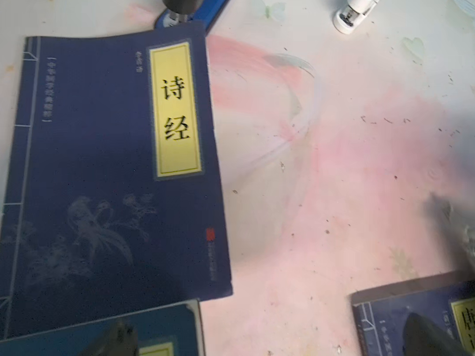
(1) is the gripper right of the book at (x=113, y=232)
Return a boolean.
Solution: true
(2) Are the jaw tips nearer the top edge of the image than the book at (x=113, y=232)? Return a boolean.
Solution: false
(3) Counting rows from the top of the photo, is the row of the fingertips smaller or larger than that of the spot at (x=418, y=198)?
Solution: larger
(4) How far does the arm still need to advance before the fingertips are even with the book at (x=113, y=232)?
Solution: 82 mm
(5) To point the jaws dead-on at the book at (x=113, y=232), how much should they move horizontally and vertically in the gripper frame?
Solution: 97 mm left and 36 mm down
